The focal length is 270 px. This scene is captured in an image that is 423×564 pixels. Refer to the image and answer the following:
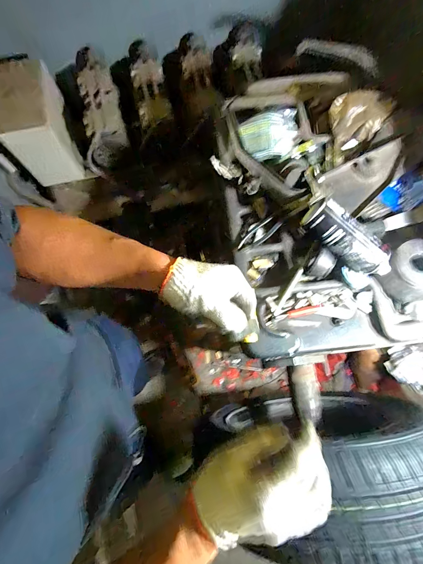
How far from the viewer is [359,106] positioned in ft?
1.95

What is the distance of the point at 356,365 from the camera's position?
1.21m

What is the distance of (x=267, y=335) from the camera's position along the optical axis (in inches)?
20.68

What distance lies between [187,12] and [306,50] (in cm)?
54.1

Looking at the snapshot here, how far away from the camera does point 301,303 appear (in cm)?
55.7

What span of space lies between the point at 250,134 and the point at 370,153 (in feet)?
0.86

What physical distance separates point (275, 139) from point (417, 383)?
3.267 ft

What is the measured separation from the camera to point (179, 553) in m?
0.26

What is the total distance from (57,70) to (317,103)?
887mm

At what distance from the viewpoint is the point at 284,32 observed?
3.020 feet

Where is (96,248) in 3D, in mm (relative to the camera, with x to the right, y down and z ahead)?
(-140, -41, 334)

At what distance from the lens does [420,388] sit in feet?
3.29

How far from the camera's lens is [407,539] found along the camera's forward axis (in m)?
0.36

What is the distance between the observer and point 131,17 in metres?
0.93

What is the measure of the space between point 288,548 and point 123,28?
147.5 centimetres

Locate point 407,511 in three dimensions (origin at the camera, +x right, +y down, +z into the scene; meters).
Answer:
(0.264, 0.310, 0.369)

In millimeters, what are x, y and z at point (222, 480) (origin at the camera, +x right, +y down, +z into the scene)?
(11, 200, 275)

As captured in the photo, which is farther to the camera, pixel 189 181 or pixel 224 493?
pixel 189 181

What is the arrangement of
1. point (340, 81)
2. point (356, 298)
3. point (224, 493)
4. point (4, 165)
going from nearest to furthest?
point (224, 493) → point (356, 298) → point (340, 81) → point (4, 165)

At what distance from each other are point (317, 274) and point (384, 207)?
221 millimetres

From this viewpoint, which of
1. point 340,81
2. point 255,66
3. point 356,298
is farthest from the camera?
point 255,66

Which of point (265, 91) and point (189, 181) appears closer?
point (265, 91)

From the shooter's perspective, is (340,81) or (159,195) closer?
(340,81)
